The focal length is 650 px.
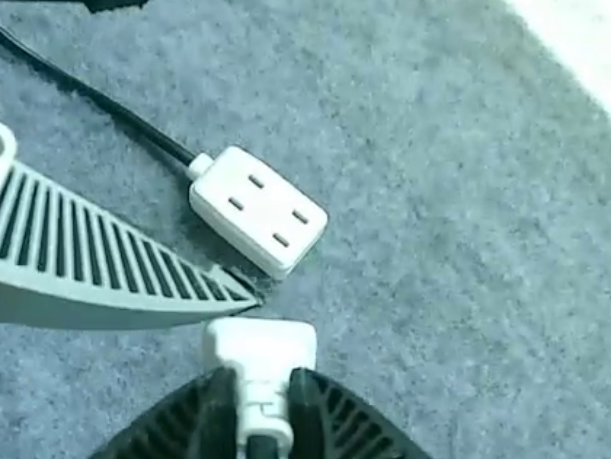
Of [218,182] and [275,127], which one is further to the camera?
[275,127]

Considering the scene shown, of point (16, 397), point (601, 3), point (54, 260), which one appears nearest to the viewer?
point (54, 260)

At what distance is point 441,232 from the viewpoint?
272 millimetres

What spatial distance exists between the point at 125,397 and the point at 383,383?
95 mm

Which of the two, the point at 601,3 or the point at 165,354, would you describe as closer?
the point at 165,354

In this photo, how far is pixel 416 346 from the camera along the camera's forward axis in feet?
0.835

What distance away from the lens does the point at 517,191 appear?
0.285 m

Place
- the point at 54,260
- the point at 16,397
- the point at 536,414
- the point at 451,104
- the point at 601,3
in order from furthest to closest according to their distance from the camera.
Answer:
the point at 601,3
the point at 451,104
the point at 536,414
the point at 16,397
the point at 54,260

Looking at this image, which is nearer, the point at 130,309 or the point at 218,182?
the point at 130,309

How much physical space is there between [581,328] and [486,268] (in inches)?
1.79

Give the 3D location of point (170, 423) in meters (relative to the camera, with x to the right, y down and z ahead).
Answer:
(-0.022, 0.032, 0.108)

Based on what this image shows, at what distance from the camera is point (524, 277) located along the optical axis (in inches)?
10.68

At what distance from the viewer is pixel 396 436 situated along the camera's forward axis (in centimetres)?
10.6

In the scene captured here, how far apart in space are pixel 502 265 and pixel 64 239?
0.640 ft

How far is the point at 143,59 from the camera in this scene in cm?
27.8

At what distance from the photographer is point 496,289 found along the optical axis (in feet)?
0.878

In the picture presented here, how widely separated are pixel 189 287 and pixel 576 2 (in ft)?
0.886

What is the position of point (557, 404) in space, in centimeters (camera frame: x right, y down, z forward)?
(9.9, 6.9, 25.5)

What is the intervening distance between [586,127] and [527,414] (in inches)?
5.30

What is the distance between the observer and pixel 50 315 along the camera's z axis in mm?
122

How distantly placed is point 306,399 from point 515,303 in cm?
17.1

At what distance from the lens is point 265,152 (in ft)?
0.894

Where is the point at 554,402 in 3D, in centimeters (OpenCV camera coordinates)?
(9.8, 6.8, 25.5)
